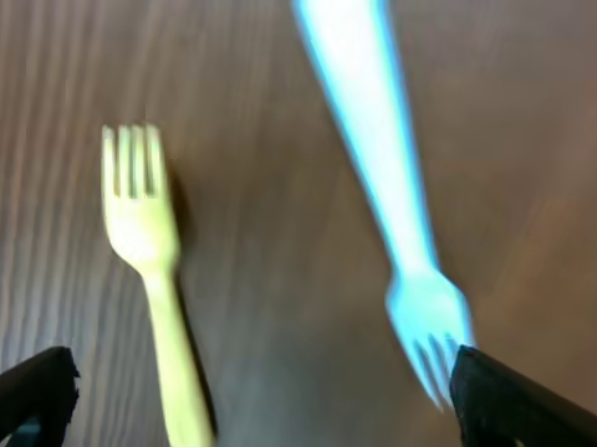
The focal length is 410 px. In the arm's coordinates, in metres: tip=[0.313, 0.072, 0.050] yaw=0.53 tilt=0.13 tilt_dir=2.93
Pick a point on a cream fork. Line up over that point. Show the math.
Cream fork: pixel (152, 268)
Spot straight below the gripper: (280, 253)
Gap right in the image ~ -0.047 m
Gap up in the image ~ -0.005 m
Image right, in the arm's axes = (cos(yaw), sin(yaw)) = (cos(0.53), sin(0.53)) = (0.863, 0.506)
Image up, in the arm's axes = (-sin(yaw), cos(yaw)) = (-0.506, 0.863)
Move = gap right * image right + gap up * image up = -0.047 * (0.863, 0.506) + (-0.005) * (-0.506, 0.863) = (-0.038, -0.028) m
New position = tip + move = (0.313, 0.072) + (-0.038, -0.028) = (0.275, 0.044) m
Length of the move = sqrt((-0.038)**2 + (-0.028)**2) = 0.047 m
Lined up before the move (within 0.02 m)? 0.047 >= 0.02, so no
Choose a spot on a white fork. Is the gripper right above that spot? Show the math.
White fork: pixel (383, 174)
Spot straight below the gripper: (280, 253)
Gap right in the image ~ 0.034 m
Gap up in the image ~ 0.033 m
Image right, in the arm's axes = (cos(yaw), sin(yaw)) = (cos(0.53), sin(0.53)) = (0.863, 0.506)
Image up, in the arm's axes = (-sin(yaw), cos(yaw)) = (-0.506, 0.863)
Move = gap right * image right + gap up * image up = 0.034 * (0.863, 0.506) + 0.033 * (-0.506, 0.863) = (0.013, 0.046) m
New position = tip + move = (0.313, 0.072) + (0.013, 0.046) = (0.326, 0.118) m
Length of the move = sqrt(0.013**2 + 0.046**2) = 0.048 m
Lined up (within 0.02 m)? 0.048 >= 0.02, so no
